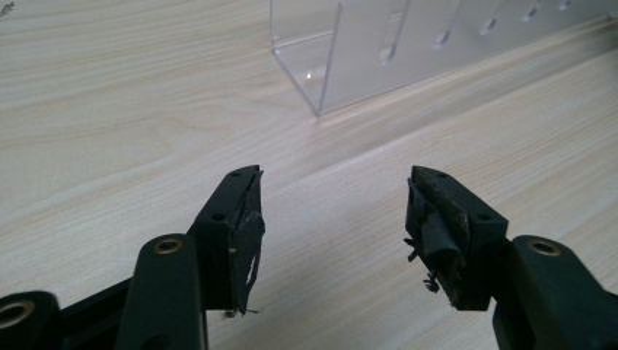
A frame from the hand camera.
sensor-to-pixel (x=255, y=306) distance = 13.2 cm
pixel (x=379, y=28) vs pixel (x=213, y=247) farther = pixel (x=379, y=28)
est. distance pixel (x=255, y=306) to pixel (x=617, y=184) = 21.7 cm
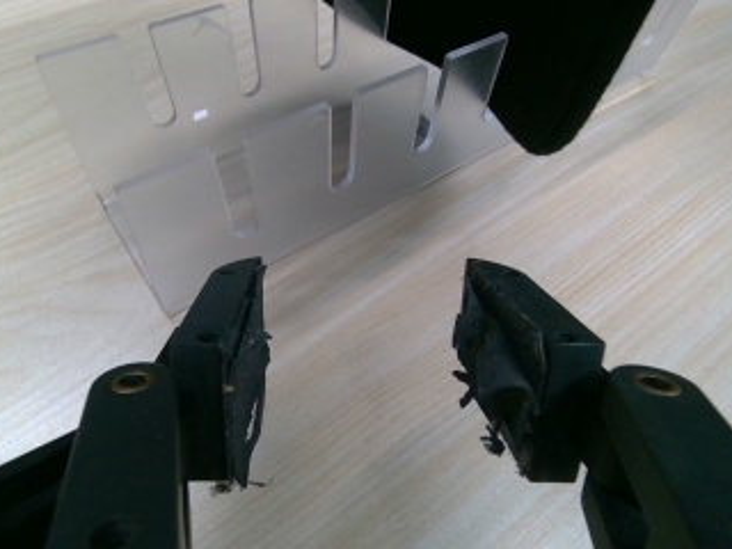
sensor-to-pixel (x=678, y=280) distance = 22.1 cm
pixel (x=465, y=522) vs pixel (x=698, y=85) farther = pixel (x=698, y=85)
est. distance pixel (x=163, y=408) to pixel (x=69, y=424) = 11.9 cm
